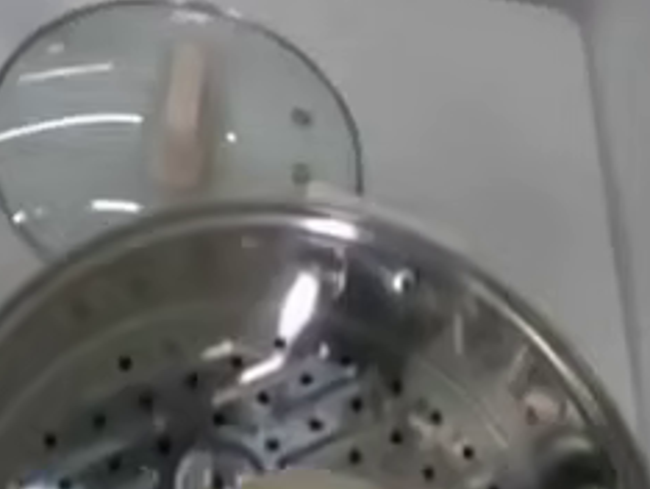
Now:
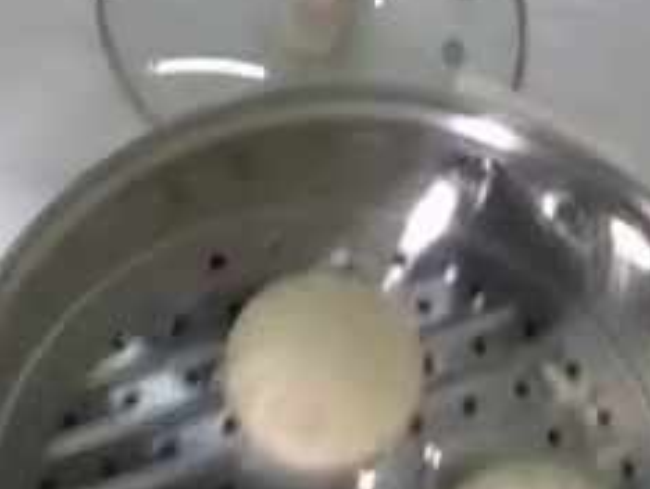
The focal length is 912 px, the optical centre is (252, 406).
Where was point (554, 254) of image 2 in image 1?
[405, 323]
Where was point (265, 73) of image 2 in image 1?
[138, 207]
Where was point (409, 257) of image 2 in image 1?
[287, 339]
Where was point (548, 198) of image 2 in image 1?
[394, 277]
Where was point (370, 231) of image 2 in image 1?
[252, 323]
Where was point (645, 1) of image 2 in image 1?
[453, 118]
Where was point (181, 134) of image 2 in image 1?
[88, 255]
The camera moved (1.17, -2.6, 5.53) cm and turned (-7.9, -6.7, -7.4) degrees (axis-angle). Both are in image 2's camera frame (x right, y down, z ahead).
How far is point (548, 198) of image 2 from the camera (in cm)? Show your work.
In image 1: (394, 277)
Lens distortion: small
Without the rotation = (394, 277) rotated by (7.9, 6.7, 7.4) degrees = (536, 168)
Parallax in y = 168 - 198 = -30 px
Pixels from centre = 168 - 406 = -238 px
Depth = (focal length · move down - pixels from centre · move ahead) / parallax = (912 · (-2.6) - (-238) · 5.53) / (-30) = (-2371.2 - (-1316.14)) / (-30) = -1055.06 / (-30) = 35.2 cm
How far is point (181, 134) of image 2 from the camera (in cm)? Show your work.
In image 1: (88, 255)
Lens distortion: small
Without the rotation = (88, 255) rotated by (7.9, 6.7, 7.4) degrees = (222, 111)
Parallax in x = 222 - 181 = 41 px
Pixels from centre = 222 - 252 = -30 px
Depth = (focal length · move right - pixels from centre · move ahead) / parallax = (912 · 1.17 - (-30) · 5.53) / 41 = (1067.04 - (-165.9)) / 41 = 1232.94 / 41 = 30.1 cm
